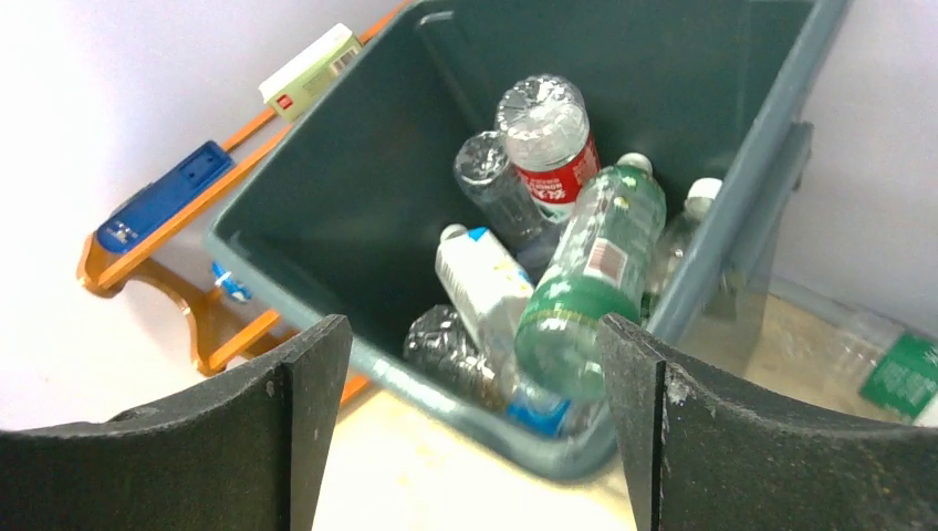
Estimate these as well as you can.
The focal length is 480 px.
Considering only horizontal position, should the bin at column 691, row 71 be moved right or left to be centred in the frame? left
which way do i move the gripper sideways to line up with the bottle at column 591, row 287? right
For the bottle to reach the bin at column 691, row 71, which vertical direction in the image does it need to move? up
